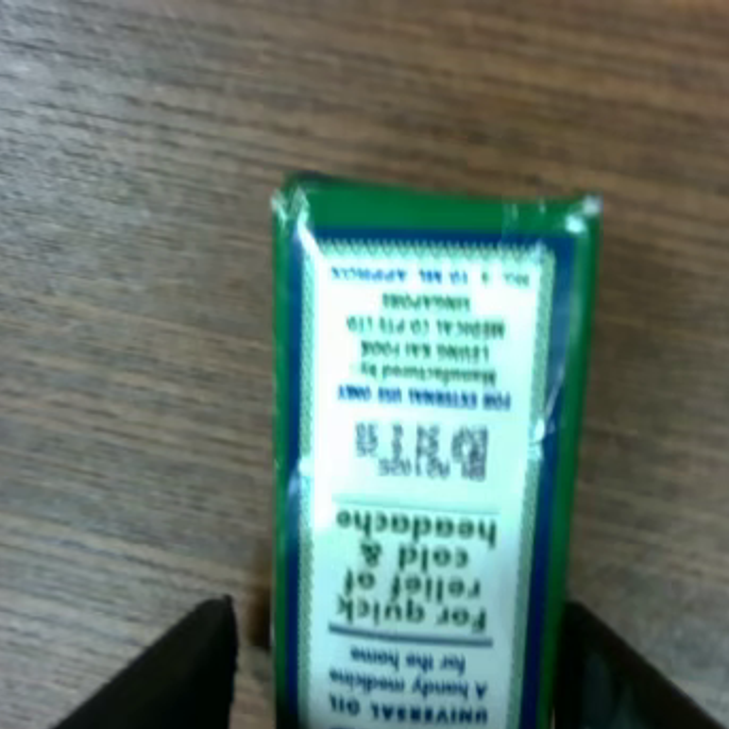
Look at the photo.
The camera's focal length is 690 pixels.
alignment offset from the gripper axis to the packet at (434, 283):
right 0.4 cm, then up 5.2 cm
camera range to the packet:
6.5 cm
